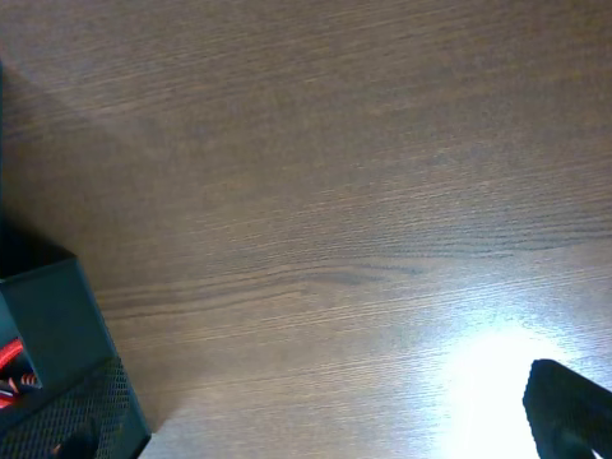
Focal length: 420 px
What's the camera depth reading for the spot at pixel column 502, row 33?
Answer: 31.2 centimetres
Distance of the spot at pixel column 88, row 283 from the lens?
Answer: 37.2 centimetres
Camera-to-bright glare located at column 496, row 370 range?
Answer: 35.4 centimetres
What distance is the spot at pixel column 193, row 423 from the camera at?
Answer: 38.6 centimetres
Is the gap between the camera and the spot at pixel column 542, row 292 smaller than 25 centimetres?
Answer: nope
